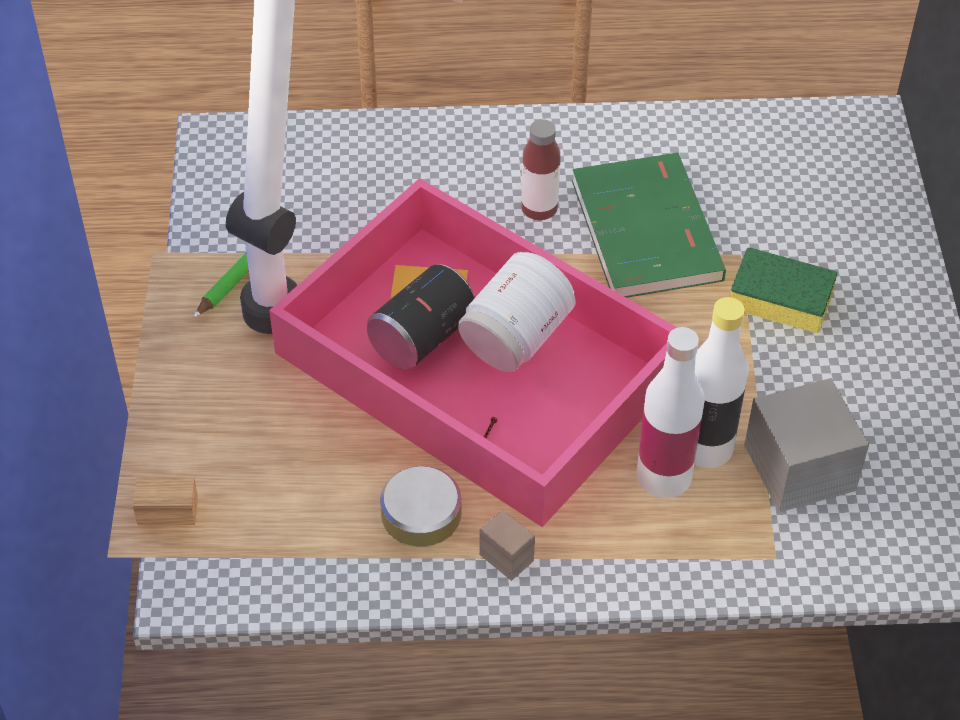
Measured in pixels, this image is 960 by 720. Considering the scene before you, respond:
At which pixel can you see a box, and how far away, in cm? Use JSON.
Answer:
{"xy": [805, 444], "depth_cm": 192.6}

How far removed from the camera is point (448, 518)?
6.327 ft

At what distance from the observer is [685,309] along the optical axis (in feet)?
7.062

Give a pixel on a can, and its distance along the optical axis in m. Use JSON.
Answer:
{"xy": [420, 506], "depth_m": 1.936}

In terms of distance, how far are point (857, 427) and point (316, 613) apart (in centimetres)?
59.3

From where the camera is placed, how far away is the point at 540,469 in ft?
6.581

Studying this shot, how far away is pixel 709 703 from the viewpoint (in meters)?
2.701

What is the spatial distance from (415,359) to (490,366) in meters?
0.099

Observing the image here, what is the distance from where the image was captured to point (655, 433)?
190.8 cm

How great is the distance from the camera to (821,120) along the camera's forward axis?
2.350m

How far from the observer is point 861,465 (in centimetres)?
195.5

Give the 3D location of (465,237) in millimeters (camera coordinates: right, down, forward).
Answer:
(-17, -143, 2176)

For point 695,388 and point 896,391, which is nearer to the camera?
point 695,388

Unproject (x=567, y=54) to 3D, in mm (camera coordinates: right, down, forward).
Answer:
(168, -586, 3571)

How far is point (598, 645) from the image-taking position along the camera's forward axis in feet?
9.055

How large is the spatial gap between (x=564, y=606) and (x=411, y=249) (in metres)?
0.516

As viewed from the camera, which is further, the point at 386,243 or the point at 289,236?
the point at 386,243

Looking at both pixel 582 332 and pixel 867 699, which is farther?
pixel 867 699

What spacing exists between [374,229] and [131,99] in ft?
4.911
